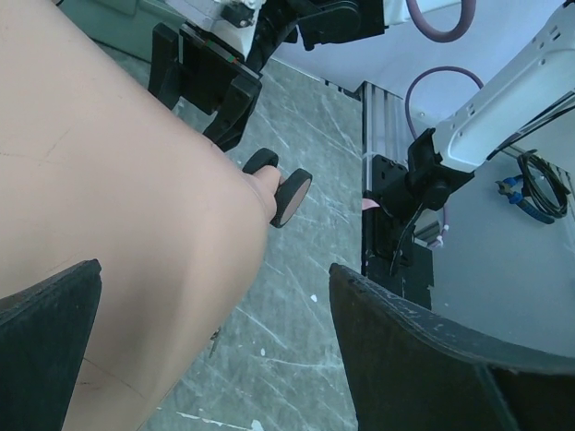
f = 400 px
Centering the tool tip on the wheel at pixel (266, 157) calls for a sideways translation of 3.6 centimeters to the right.
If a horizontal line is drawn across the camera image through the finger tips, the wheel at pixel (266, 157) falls above it.
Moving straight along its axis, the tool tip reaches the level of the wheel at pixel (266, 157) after 17.6 centimeters.
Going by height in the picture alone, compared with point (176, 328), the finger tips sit higher.
